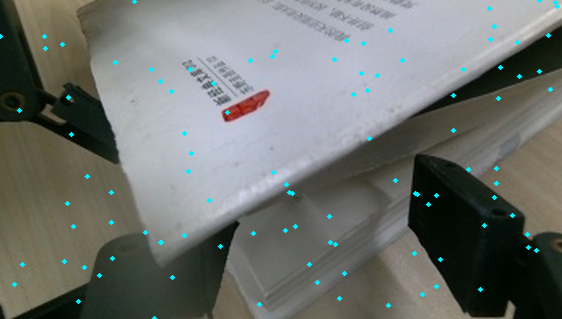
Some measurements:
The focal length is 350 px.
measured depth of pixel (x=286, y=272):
0.116 m
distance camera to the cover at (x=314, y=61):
0.078 m
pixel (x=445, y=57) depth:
0.069 m
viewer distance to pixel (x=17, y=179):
0.156 m
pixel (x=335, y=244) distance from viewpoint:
0.119 m
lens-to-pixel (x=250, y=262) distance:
0.119 m
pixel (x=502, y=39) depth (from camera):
0.065 m
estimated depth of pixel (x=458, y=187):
0.074 m
